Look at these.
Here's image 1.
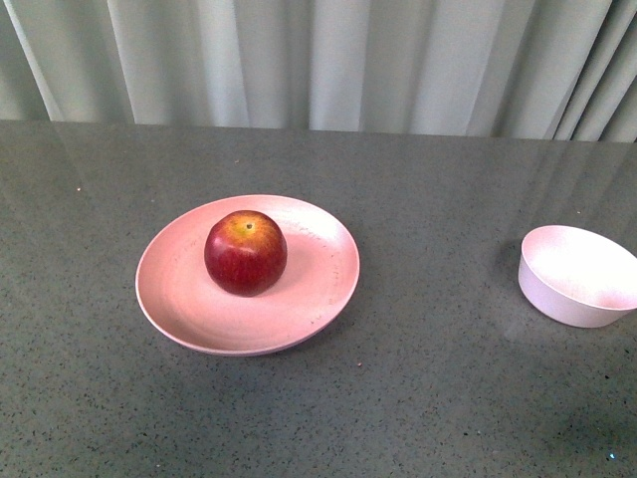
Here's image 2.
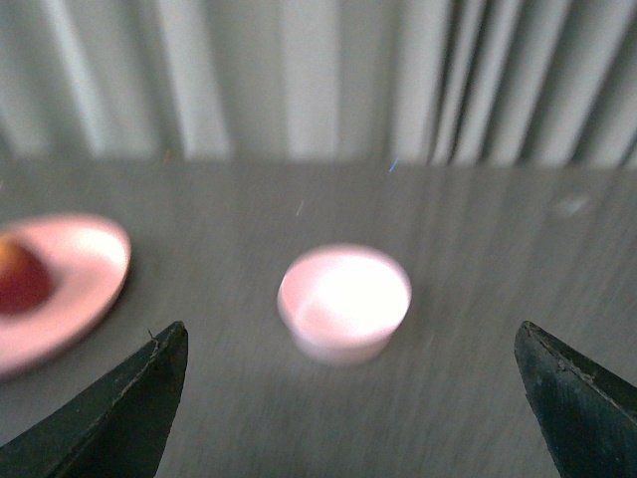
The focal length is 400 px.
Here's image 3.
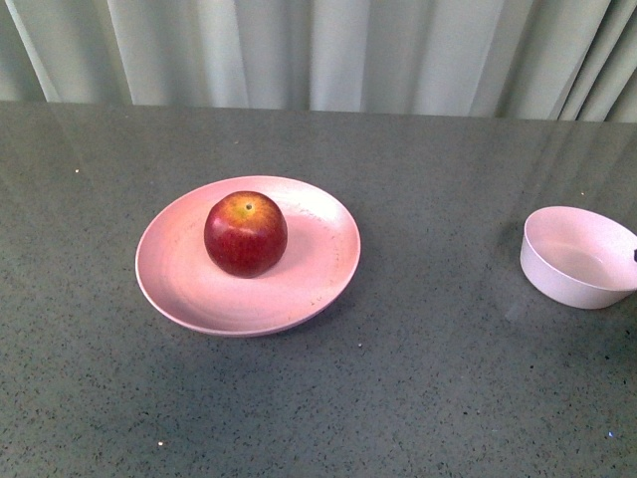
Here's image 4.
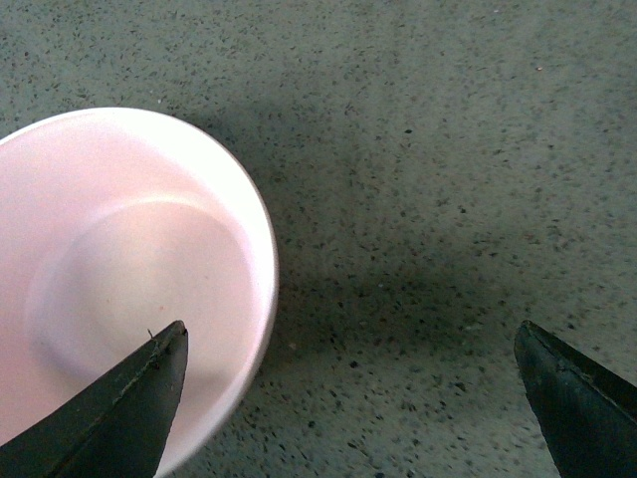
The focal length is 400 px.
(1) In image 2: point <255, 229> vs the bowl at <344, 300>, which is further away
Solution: point <255, 229>
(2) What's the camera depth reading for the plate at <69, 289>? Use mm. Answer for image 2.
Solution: about 424 mm
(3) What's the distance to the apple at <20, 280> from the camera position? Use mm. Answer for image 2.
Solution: about 376 mm
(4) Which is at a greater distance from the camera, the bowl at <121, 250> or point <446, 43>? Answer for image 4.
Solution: point <446, 43>
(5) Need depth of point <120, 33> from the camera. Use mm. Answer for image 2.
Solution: about 608 mm
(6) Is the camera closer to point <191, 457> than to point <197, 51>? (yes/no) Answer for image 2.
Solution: yes
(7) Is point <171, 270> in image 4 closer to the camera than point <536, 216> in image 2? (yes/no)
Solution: yes
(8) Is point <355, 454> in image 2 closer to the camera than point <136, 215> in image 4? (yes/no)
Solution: no
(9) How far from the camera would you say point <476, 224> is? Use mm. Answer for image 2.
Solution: about 541 mm
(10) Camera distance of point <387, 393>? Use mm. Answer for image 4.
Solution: about 140 mm
